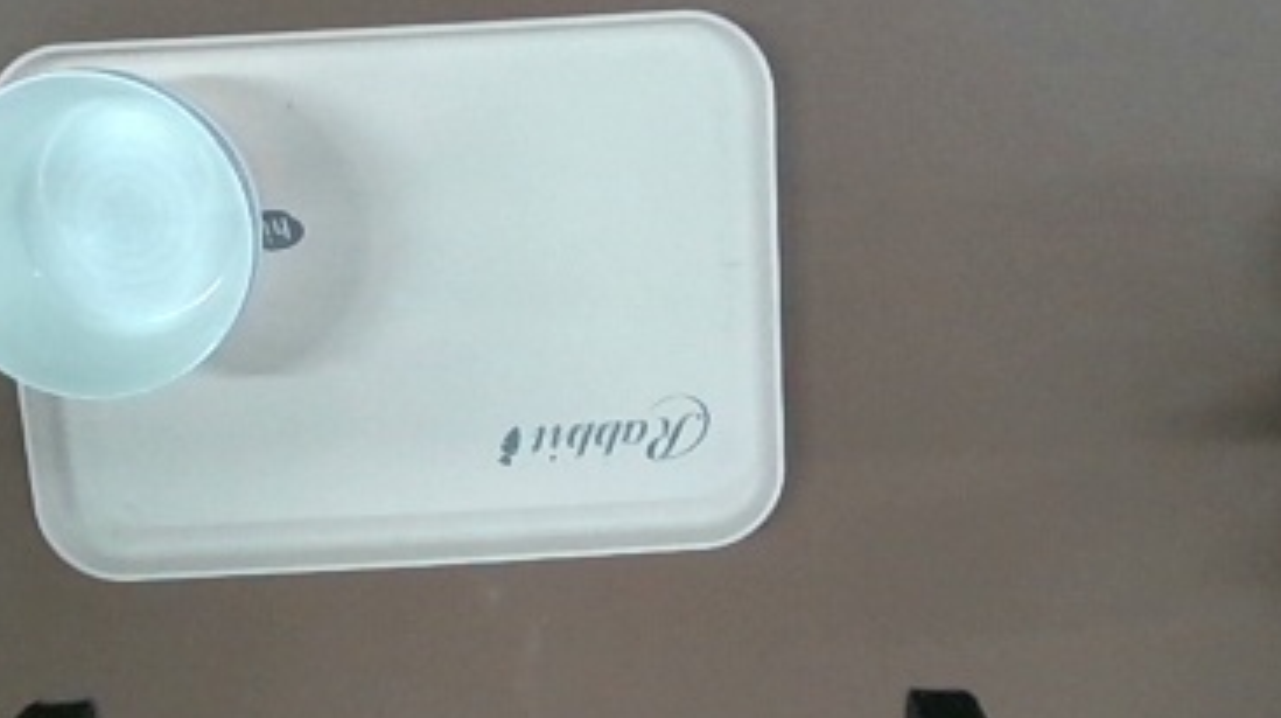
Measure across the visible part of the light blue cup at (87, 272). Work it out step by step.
True span ≈ 11.8 cm
Opposite edges: (87, 71), (87, 397)
Span in the image = 397 − 71 = 326 px
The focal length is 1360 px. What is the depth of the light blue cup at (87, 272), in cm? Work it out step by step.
Distance = focal length × true span ÷ span in the image = 1360 × 11.8 ÷ 326 = 49.2 cm
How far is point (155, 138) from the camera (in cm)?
50.8
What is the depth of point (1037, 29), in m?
0.533
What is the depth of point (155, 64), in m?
0.527
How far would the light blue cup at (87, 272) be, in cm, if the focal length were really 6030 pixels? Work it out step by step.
Distance = focal length × true span ÷ span in the image = 6030 × 11.8 ÷ 326 = 218.3 cm
